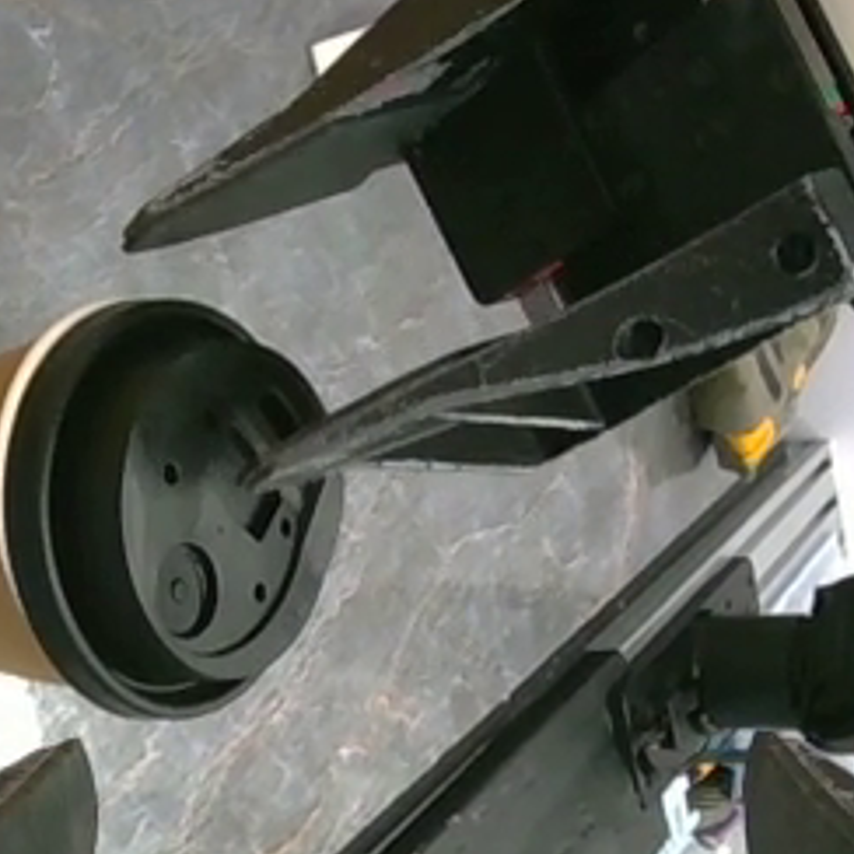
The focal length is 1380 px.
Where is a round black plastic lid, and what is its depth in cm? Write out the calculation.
Location: (173, 579)
Edge pixels: (171, 302), (171, 715)
Apparent size = 715 - 302 = 413 px
Physical size ≈ 8.6 cm
Depth = focal length × physical size / apparent size = 1380 × 8.6 / 413 = 28.7 cm
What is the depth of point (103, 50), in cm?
40.8
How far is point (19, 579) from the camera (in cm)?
26.2
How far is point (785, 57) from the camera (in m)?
0.24
